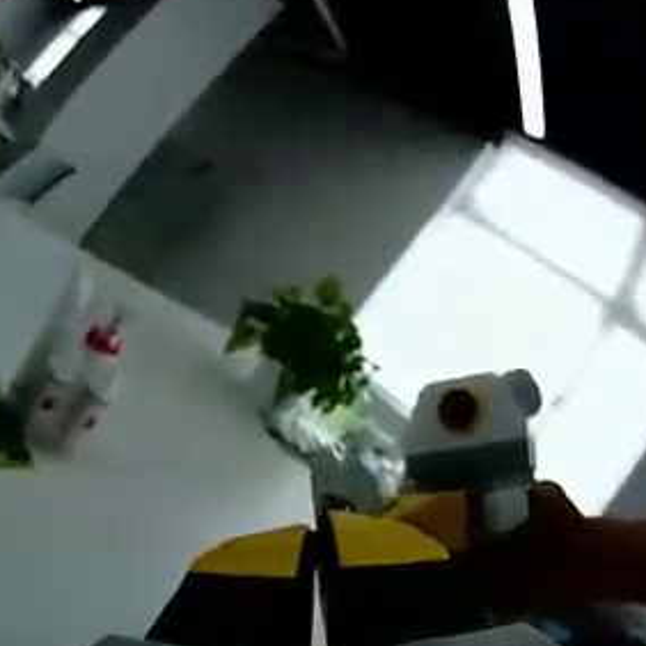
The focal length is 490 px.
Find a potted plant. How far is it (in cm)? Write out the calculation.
Pixel: (305, 335)
Endpoints: (276, 288), (316, 410)
Size in the image = sqrt((316 - 276)^2 + (410 - 288)^2) = 128 px
Real size: about 34.1 cm
Depth = focal length * real size / size in the image = 490 * 34.1 / 128 = 130.5 cm
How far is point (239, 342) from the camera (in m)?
1.317
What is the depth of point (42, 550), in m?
0.305
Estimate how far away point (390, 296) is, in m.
2.841
